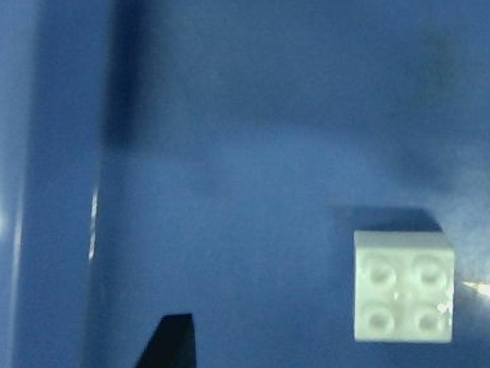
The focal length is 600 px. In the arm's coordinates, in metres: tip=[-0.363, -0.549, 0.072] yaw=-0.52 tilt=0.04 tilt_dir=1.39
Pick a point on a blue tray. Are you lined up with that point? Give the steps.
Blue tray: pixel (295, 25)
Going straight down, the gripper lands at: (366, 254)
Error right in the picture ~ -0.026 m
Error up in the picture ~ 0.084 m
Picture right, in the arm's axes = (cos(yaw), sin(yaw)) = (cos(-0.52), sin(-0.52)) = (0.868, -0.497)
Picture up, in the arm's axes = (-sin(yaw), cos(yaw)) = (0.497, 0.868)
Move = error right * picture right + error up * picture up = -0.026 * (0.868, -0.497) + 0.084 * (0.497, 0.868) = (0.019, 0.086) m
Target = tip + move = (-0.363, -0.549) + (0.019, 0.086) = (-0.344, -0.463) m
Length of the move = sqrt(0.019**2 + 0.086**2) = 0.088 m
Lined up (within 0.02 m)? 0.088 >= 0.02, so no
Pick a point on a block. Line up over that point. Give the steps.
Block: pixel (404, 269)
Going straight down, the gripper lands at: (366, 254)
Error right in the picture ~ 0.013 m
Error up in the picture ~ -0.005 m
Picture right, in the arm's axes = (cos(yaw), sin(yaw)) = (cos(-0.52), sin(-0.52)) = (0.868, -0.497)
Picture up, in the arm's axes = (-sin(yaw), cos(yaw)) = (0.497, 0.868)
Move = error right * picture right + error up * picture up = 0.013 * (0.868, -0.497) + (-0.005) * (0.497, 0.868) = (0.009, -0.011) m
Target = tip + move = (-0.363, -0.549) + (0.009, -0.011) = (-0.354, -0.560) m
Length of the move = sqrt(0.009**2 + (-0.011)**2) = 0.014 m
Lined up before the move (within 0.02 m)? 0.014 < 0.02, so yes
